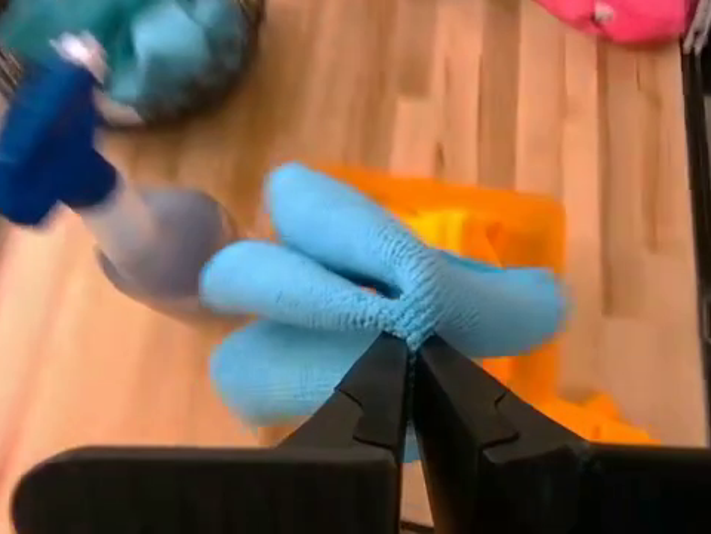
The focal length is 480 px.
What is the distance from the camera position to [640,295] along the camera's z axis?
18.27 inches

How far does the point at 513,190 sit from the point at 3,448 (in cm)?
55.6

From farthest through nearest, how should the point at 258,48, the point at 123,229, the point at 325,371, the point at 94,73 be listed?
the point at 258,48, the point at 123,229, the point at 94,73, the point at 325,371

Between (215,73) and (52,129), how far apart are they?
287 mm

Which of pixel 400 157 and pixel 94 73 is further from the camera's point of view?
pixel 400 157

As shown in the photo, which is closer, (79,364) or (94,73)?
(94,73)

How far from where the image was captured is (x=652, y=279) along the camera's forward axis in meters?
0.47

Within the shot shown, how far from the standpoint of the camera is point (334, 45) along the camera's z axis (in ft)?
1.84

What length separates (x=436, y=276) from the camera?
0.357 feet

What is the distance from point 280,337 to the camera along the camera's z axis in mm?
133

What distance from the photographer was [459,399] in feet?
0.23

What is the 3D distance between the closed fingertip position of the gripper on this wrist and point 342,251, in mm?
32

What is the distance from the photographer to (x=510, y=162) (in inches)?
20.07

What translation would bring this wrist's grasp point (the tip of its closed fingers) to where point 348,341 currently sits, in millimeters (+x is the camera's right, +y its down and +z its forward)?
(-14, -2, 6)

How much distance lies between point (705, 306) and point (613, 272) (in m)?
0.09

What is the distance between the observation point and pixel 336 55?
1.831 feet

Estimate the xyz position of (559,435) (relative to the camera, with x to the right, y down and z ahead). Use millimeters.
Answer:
(27, 22, 61)

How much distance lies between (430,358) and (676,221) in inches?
20.16

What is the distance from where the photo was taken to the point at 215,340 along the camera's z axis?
470mm

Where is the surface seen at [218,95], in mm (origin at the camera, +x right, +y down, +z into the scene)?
(-149, -187, 527)

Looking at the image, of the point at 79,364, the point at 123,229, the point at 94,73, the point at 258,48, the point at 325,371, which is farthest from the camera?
the point at 258,48

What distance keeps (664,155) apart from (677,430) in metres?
0.28

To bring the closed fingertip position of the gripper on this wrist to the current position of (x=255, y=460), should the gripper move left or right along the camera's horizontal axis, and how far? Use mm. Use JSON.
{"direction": "left", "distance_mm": 20}

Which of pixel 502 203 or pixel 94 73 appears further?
pixel 502 203

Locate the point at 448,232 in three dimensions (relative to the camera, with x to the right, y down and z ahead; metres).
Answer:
(0.075, -0.028, 0.384)

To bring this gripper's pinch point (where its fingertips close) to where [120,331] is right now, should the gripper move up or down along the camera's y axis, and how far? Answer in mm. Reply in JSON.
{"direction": "down", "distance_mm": 44}

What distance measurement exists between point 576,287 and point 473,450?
1.492 feet
